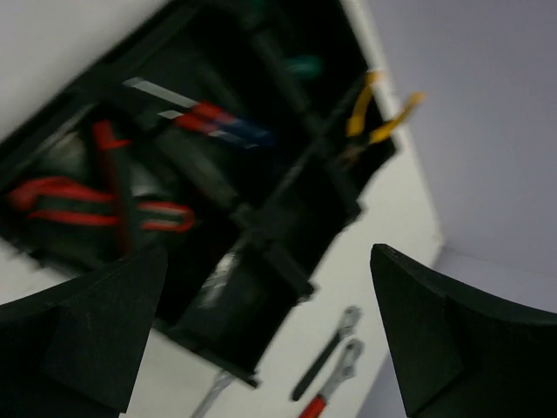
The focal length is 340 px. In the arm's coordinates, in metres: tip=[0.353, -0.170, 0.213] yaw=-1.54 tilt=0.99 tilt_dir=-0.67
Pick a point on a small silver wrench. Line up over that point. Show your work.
Small silver wrench: at (219, 385)
Spot straight below the gripper: (131, 207)
Error right in the image ≈ 0.106 m
Error up in the image ≈ -0.245 m
Image right, in the arm's axes = (cos(yaw), sin(yaw)) = (cos(-1.54), sin(-1.54)) = (0.031, -1.000)
Image up, in the arm's axes = (-sin(yaw), cos(yaw)) = (1.000, 0.031)
Move = error right × image right + error up × image up = 0.106 × (0.031, -1.000) + (-0.245) × (1.000, 0.031) = (-0.242, -0.114) m
New position = tip + move = (0.353, -0.170) + (-0.242, -0.114) = (0.111, -0.284) m
Distance to move = √((-0.242)² + (-0.114)²) = 0.268 m
Lined up before moving (within 0.02 m)? 0.268 ≥ 0.02, so no
